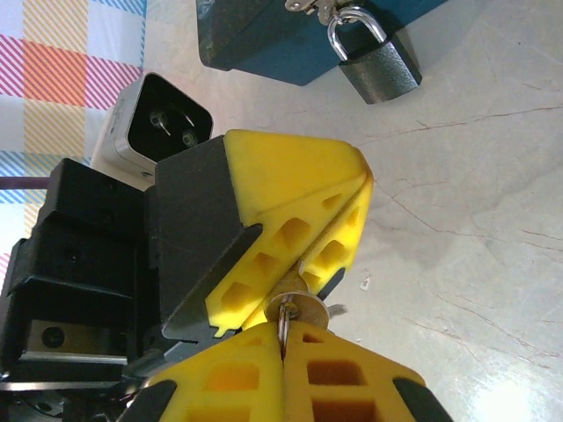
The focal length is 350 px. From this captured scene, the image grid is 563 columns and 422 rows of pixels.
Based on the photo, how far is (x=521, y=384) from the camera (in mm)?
139

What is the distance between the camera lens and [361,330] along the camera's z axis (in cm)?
20.5

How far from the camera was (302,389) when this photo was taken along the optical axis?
0.060 metres

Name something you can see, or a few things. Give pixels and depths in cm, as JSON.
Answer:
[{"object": "silvery key", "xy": [305, 307], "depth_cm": 9.6}, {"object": "blue painted tin", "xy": [264, 40], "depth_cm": 18.0}, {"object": "small dark padlock", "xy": [380, 69], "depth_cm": 16.5}]

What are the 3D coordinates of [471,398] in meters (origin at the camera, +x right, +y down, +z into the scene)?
(0.088, 0.084, 0.154)

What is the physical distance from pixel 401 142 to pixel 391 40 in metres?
0.051

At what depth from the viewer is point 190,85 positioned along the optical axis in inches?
16.16

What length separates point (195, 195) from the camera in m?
0.100

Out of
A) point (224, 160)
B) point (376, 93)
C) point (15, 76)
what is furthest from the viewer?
point (15, 76)

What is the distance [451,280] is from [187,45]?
395mm

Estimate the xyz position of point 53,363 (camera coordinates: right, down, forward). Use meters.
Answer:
(-0.060, 0.041, 0.092)

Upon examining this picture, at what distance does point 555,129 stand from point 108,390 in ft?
0.628

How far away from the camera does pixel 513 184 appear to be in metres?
0.141

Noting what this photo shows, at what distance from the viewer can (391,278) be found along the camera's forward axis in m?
0.188

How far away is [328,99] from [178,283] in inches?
6.86

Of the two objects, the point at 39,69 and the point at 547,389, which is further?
the point at 39,69

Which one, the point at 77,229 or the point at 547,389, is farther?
the point at 547,389

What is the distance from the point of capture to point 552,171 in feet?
0.427
